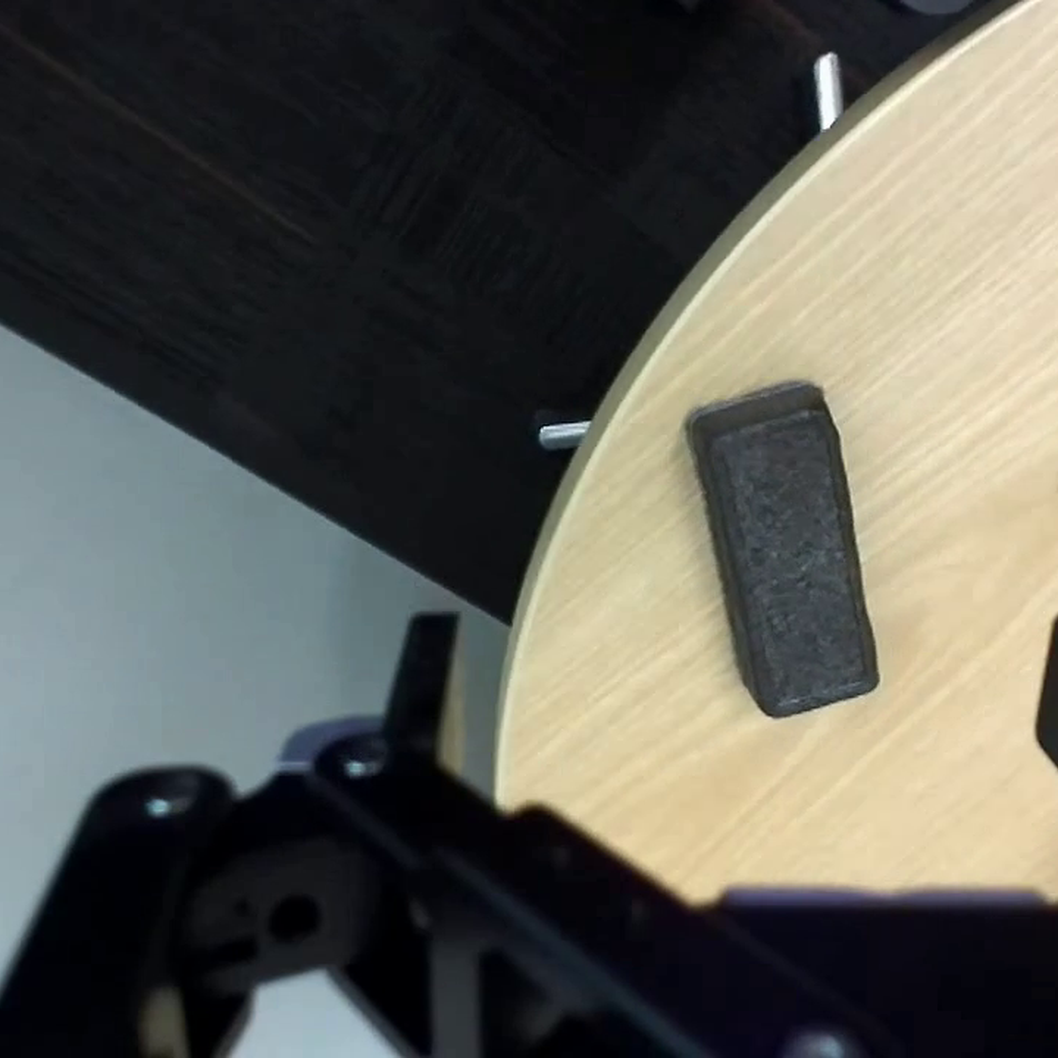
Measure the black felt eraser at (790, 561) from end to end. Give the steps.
Actual size ≈ 12.7 cm
Endpoints: (753, 393), (822, 704)
Size in pixels = √((822 − 753)² + (704 − 393)²) = 319 px
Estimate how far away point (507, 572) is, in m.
1.19
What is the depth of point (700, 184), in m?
1.04
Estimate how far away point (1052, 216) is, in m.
0.38
